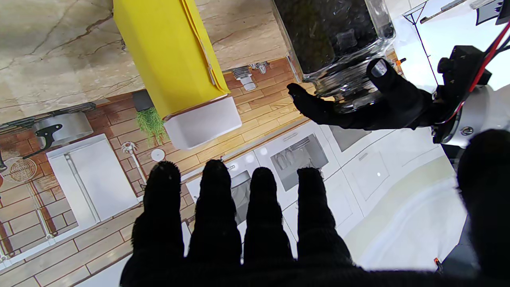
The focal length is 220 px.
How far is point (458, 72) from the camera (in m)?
0.239
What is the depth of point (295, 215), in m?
0.691
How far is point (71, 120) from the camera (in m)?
0.470
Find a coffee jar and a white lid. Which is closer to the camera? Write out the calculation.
Coffee jar: pixel (332, 37), depth ≈ 21.4 cm
White lid: pixel (203, 121), depth ≈ 19.1 cm
Comparison: 19.1 < 21.4
Answer: white lid
